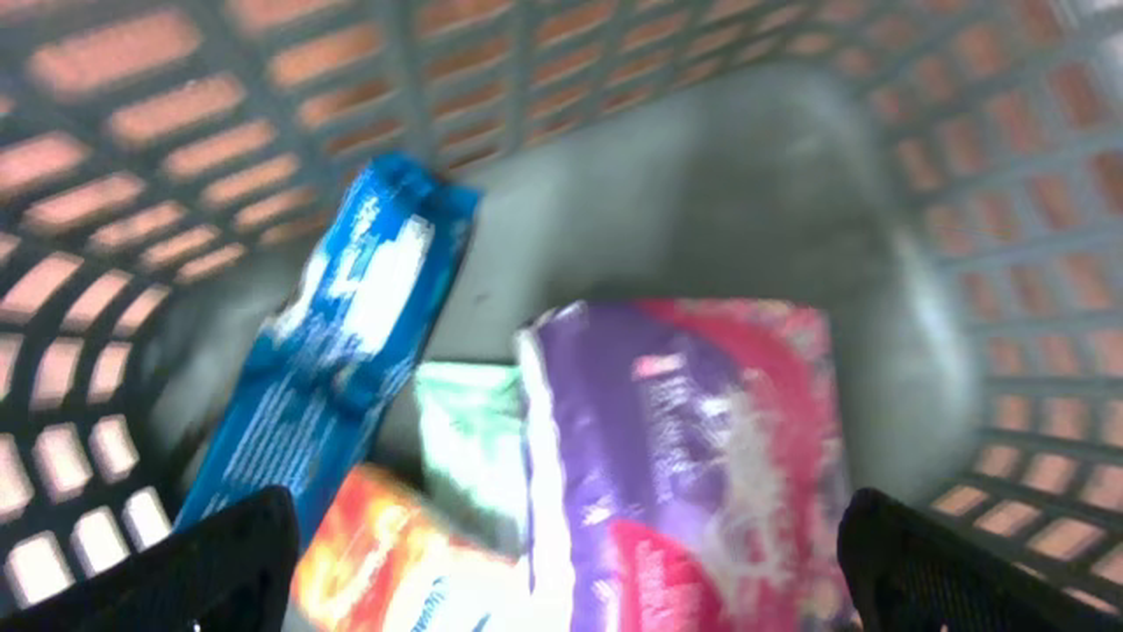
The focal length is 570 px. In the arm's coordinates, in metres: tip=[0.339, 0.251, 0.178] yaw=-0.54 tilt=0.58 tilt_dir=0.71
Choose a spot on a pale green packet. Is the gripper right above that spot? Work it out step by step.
Pale green packet: at (469, 394)
Going straight down, the gripper lands at: (494, 433)
Error right in the picture ≈ -0.010 m
Error up in the picture ≈ 0.015 m
Picture right, in the arm's axes = (cos(yaw), sin(yaw)) = (cos(-0.54), sin(-0.54)) = (0.858, -0.514)
Picture up, in the arm's axes = (-sin(yaw), cos(yaw)) = (0.514, 0.858)
Move = error right * picture right + error up * picture up = -0.010 * (0.858, -0.514) + 0.015 * (0.514, 0.858) = (-0.001, 0.018) m
Goal = tip + move = (0.339, 0.251) + (-0.001, 0.018) = (0.338, 0.269) m
Length of the move = sqrt((-0.001)^2 + 0.018^2) = 0.018 m
Lined up (within 0.02 m)? 0.018 < 0.02, so yes
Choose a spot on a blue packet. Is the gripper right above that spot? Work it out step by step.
Blue packet: at (337, 348)
Going straight down, the gripper lands at: (494, 433)
Error right in the picture ≈ -0.062 m
Error up in the picture ≈ 0.033 m
Picture right, in the arm's axes = (cos(yaw), sin(yaw)) = (cos(-0.54), sin(-0.54)) = (0.858, -0.514)
Picture up, in the arm's axes = (-sin(yaw), cos(yaw)) = (0.514, 0.858)
Move = error right * picture right + error up * picture up = -0.062 * (0.858, -0.514) + 0.033 * (0.514, 0.858) = (-0.036, 0.060) m
Goal = tip + move = (0.339, 0.251) + (-0.036, 0.060) = (0.303, 0.311) m
Length of the move = sqrt((-0.036)^2 + 0.060^2) = 0.070 m
Lined up (within 0.02 m)? 0.070 >= 0.02, so no
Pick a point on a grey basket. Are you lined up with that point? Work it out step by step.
Grey basket: at (200, 113)
Going straight down, the gripper lands at: (494, 433)
Error right in the picture ≈ -0.079 m
Error up in the picture ≈ 0.085 m
Picture right, in the arm's axes = (cos(yaw), sin(yaw)) = (cos(-0.54), sin(-0.54)) = (0.858, -0.514)
Picture up, in the arm's axes = (-sin(yaw), cos(yaw)) = (0.514, 0.858)
Move = error right * picture right + error up * picture up = -0.079 * (0.858, -0.514) + 0.085 * (0.514, 0.858) = (-0.024, 0.114) m
Goal = tip + move = (0.339, 0.251) + (-0.024, 0.114) = (0.315, 0.365) m
Length of the move = sqrt((-0.024)^2 + 0.114^2) = 0.116 m
Lined up (within 0.02 m)? 0.116 >= 0.02, so no
